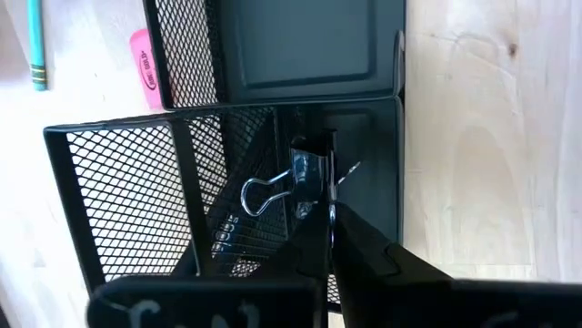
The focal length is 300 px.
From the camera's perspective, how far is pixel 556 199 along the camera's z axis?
135 millimetres

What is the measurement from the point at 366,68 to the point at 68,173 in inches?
5.25

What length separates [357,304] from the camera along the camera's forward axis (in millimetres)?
65

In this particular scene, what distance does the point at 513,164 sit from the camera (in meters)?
0.137

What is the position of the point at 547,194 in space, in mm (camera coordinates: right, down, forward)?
(118, 13, 135)

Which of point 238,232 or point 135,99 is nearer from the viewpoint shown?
point 238,232

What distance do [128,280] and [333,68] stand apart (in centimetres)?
14.2

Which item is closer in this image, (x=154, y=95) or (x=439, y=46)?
(x=439, y=46)

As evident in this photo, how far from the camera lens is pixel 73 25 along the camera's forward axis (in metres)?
0.213

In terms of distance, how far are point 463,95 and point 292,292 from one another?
0.139 metres

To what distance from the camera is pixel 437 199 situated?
153 millimetres

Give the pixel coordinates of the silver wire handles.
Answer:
(259,193)

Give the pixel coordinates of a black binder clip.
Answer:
(300, 178)

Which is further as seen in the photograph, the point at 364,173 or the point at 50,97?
the point at 50,97

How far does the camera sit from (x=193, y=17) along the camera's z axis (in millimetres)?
153

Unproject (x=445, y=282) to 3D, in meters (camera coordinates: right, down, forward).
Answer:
(0.018, 0.014, 0.035)

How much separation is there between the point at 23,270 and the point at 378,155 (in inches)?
16.11

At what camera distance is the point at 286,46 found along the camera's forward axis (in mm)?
160

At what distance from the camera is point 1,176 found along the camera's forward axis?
29.8 centimetres
